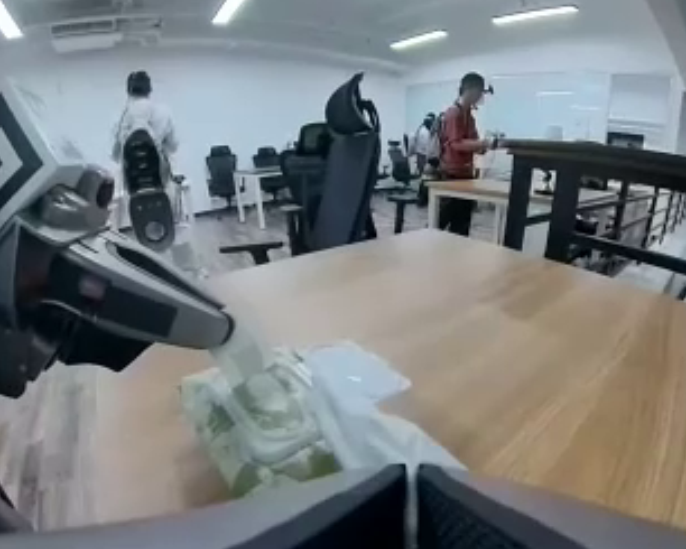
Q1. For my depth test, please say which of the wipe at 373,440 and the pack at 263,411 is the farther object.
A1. The pack sits farther back.

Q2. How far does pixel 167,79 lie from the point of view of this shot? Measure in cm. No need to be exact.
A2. I'd say 494 centimetres.

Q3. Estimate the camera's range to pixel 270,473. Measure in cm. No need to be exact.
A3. That's 17 centimetres.

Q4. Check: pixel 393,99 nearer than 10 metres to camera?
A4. yes

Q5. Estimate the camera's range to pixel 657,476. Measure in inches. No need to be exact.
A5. I'd estimate 7 inches.

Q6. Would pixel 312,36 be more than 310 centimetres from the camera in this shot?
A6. yes

